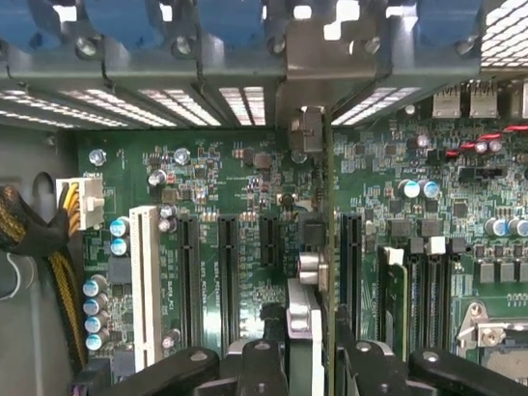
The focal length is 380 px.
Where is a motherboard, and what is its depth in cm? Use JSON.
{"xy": [462, 250], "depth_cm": 17.9}
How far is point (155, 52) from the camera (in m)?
0.08
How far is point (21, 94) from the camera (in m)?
0.10
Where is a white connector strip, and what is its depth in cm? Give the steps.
Pixel: (143, 216)
Edges: (132, 289), (160, 287)
Size in pixels = √((160 − 132)² + (289 − 287)²) = 28 px
Actual size ≈ 1.4 cm
Depth = focal length × actual size ÷ size in pixels = 380 × 1.4 ÷ 28 = 19.0 cm
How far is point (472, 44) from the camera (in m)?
0.08
